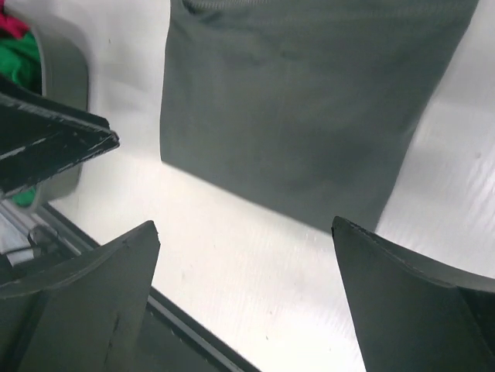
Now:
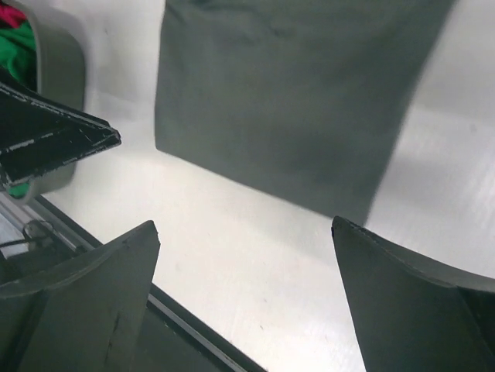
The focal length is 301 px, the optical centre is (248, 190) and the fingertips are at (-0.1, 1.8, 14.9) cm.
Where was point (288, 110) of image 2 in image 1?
[296, 128]
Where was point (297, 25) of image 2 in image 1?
[305, 48]
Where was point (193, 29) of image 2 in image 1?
[199, 45]
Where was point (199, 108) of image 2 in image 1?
[204, 123]
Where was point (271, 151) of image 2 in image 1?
[277, 167]
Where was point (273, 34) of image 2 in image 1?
[280, 55]
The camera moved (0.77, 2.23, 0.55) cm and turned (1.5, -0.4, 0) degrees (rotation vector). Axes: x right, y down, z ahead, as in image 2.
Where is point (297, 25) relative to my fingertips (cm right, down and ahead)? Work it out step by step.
In image 1: (305, 48)
Lens distortion: small
With the camera's turn undone = (305, 48) rotated by (-1.5, 0.4, 0) degrees = (306, 57)
Parallax in y = 57 - 25 = 32 px
Pixels from centre = 57 - 190 = -133 px
Depth = (focal length × move down - pixels from centre × move ahead) / parallax = (301 × 2.23 - (-133) × 0.55) / 32 = (671.23 - (-73.15)) / 32 = 744.38 / 32 = 23.3 cm
Right of the camera = (x - centre x) × depth / focal length = (297 - 248) × 23.3 / 301 = 3.8 cm
Down from the camera = (y - centre y) × depth / focal length = (25 - 190) × 23.3 / 301 = -12.8 cm
Offset = (right, down, depth) - fingertips = (3.8, -12.8, 23.3) - (-0.1, 1.8, 14.9) = (3.9, -14.6, 8.4) cm
Would the fingertips close on that exact spot? no
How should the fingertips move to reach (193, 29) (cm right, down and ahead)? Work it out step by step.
In image 1: (199, 45)
Lens distortion: small
With the camera's turn undone = (199, 45) rotated by (-1.5, 0.4, 0) degrees = (202, 55)
Parallax in y = 55 - 29 = 26 px
Pixels from centre = 55 - 190 = -135 px
Depth = (focal length × move down - pixels from centre × move ahead) / parallax = (301 × 2.23 - (-135) × 0.55) / 26 = (671.23 - (-74.25)) / 26 = 745.48 / 26 = 28.7 cm
Right of the camera ≈ -5.3 cm
Down from the camera ≈ -15.6 cm
Offset = (right, down, depth) - fingertips = (-5.3, -15.6, 28.7) - (-0.1, 1.8, 14.9) = (-5.2, -17.4, 13.8) cm
Would the fingertips close on that exact spot? no
